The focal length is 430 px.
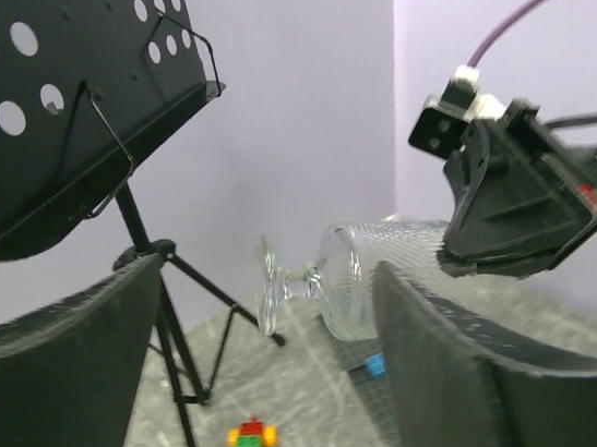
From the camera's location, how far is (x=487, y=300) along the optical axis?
2.500 feet

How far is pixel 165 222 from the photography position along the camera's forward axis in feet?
2.328

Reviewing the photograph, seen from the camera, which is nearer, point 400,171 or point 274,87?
point 274,87

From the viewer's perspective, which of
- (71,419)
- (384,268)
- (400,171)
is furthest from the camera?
(400,171)

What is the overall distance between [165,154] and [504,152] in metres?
0.526

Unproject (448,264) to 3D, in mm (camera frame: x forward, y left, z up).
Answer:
(227, -79, -21)

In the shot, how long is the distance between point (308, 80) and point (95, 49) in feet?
1.527

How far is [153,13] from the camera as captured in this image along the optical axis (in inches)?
17.77

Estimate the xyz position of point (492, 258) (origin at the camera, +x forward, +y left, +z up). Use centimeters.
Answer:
(23.0, -10.3, -1.9)

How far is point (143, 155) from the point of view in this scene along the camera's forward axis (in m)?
0.365

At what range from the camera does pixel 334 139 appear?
0.851 meters

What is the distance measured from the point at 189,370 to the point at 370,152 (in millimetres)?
572

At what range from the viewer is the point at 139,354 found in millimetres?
125

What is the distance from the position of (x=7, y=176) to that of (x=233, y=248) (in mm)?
552

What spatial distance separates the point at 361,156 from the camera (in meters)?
0.908

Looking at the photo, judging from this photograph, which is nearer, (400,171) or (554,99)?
(554,99)

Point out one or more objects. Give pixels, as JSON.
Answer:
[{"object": "glass", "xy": [346, 279]}]

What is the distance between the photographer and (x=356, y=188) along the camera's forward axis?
935mm
